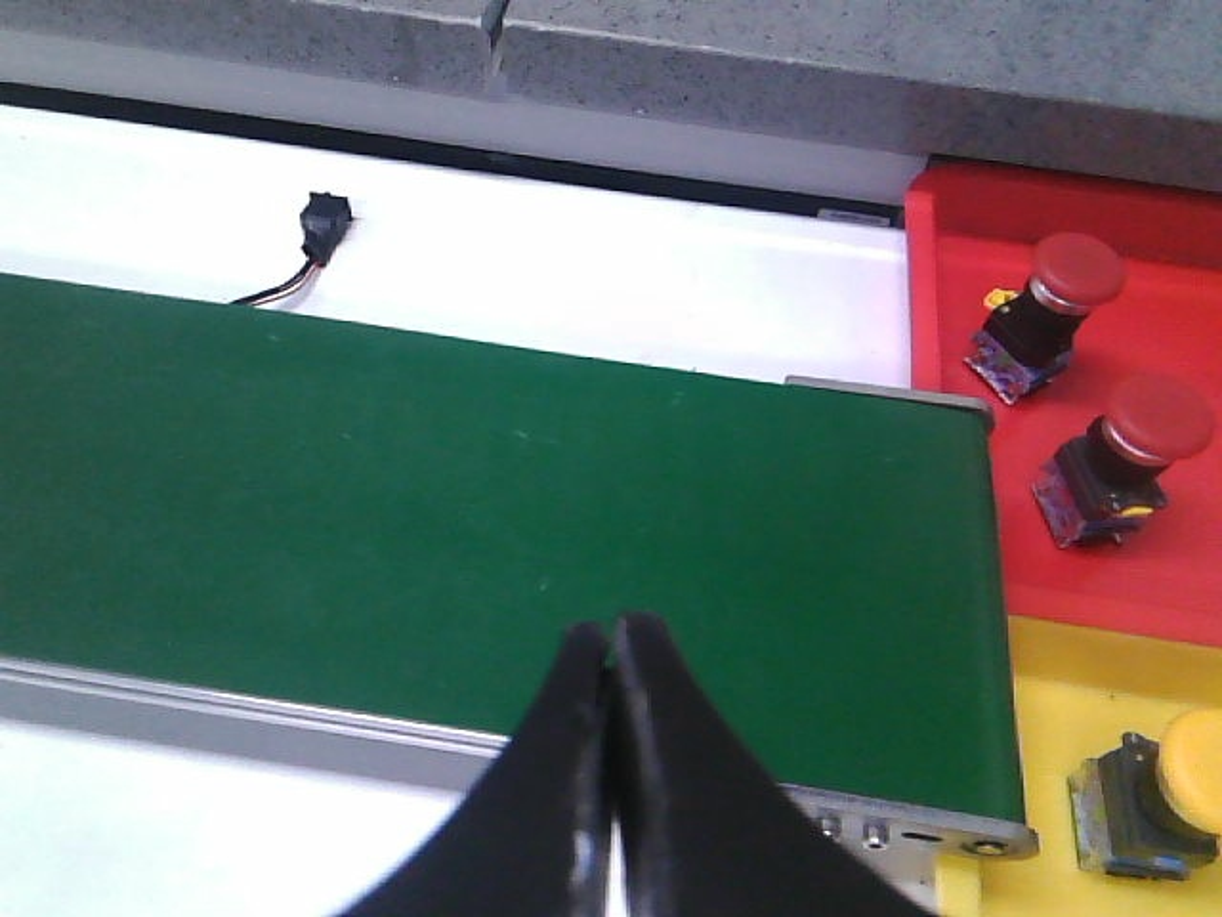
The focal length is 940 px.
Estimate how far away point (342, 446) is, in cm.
33.5
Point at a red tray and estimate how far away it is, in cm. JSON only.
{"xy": [978, 218], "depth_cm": 49.3}
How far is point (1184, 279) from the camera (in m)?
0.492
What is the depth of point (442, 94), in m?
0.488
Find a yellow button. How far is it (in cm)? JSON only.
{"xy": [1190, 755], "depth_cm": 27.8}
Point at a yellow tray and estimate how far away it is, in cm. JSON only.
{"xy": [1089, 686], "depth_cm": 36.3}
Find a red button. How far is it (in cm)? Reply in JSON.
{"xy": [1079, 268], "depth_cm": 38.8}
